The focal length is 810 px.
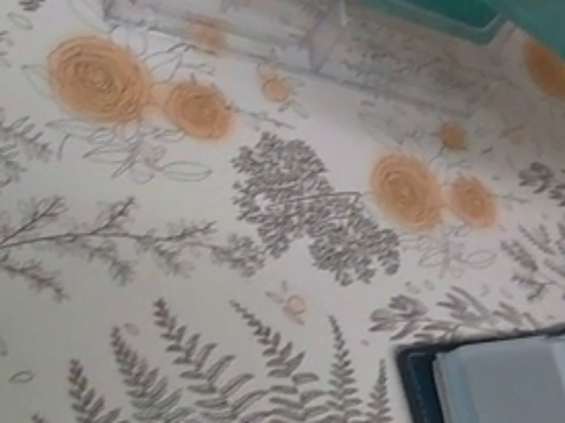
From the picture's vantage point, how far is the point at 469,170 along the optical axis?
406mm

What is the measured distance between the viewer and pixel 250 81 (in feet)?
1.182

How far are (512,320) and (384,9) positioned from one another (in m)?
0.160

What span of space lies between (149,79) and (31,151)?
0.062 m

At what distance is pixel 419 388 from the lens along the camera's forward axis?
323mm

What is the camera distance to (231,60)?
360 millimetres

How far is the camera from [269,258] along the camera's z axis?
1.061ft

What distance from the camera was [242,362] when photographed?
297 millimetres

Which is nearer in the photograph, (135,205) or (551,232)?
(135,205)

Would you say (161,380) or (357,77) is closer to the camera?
(161,380)

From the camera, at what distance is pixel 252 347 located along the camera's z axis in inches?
11.90

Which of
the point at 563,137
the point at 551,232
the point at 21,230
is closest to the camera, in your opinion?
the point at 21,230

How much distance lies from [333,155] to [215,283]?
0.301 feet

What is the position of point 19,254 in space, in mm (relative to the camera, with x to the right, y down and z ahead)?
(-86, 14, 276)

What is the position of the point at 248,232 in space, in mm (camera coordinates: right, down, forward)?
(-13, 8, 324)

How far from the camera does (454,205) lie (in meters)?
0.389

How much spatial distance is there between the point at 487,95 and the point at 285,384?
222 mm
